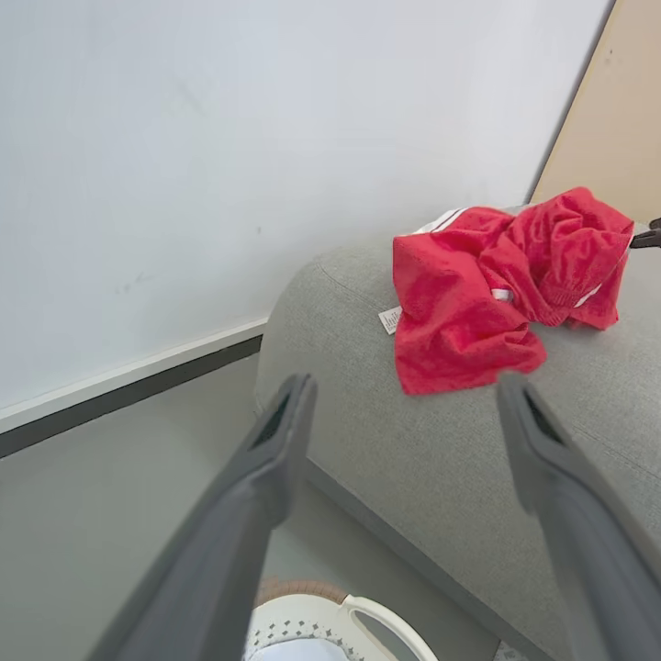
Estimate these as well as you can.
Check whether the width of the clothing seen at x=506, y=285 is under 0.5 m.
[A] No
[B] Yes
[B] Yes
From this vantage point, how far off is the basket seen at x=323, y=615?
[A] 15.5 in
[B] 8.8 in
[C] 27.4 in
[A] 15.5 in
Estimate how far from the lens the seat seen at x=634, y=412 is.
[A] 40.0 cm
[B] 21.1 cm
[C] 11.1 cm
[A] 40.0 cm
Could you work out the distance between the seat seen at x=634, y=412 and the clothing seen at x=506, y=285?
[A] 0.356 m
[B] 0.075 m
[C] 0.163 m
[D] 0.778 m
[C] 0.163 m
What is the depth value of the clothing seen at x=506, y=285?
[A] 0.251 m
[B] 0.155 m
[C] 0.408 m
[C] 0.408 m
